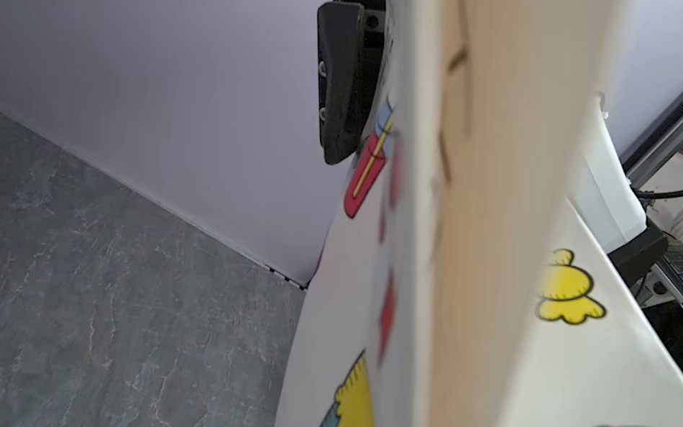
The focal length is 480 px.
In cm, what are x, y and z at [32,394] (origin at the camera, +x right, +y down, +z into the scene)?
(-29.3, 16.2, 47.3)

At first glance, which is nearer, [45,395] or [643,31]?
[45,395]

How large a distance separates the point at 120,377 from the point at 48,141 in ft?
1.23

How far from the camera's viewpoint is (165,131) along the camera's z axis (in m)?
0.73

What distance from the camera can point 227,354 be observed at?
633 millimetres

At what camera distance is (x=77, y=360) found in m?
0.52

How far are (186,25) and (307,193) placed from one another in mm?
275

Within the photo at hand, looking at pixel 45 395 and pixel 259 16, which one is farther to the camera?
pixel 259 16

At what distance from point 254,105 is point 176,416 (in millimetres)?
398

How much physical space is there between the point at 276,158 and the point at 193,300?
0.23m

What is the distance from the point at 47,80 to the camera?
0.72 meters

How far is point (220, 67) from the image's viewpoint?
0.69 m

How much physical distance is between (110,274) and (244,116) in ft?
0.88

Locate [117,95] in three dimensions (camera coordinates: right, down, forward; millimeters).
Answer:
(-320, -158, 717)

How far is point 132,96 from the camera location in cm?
71.5

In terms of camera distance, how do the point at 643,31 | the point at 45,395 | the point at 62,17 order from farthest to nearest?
the point at 62,17 > the point at 643,31 > the point at 45,395

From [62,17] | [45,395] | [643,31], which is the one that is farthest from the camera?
[62,17]

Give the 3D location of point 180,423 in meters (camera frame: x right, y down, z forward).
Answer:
(-0.174, 0.215, 0.530)

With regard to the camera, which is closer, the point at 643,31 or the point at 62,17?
the point at 643,31

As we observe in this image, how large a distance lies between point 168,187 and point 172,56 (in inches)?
7.36

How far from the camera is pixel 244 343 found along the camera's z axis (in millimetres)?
661

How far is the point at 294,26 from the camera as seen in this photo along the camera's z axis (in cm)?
65.9

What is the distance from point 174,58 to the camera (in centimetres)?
69.0
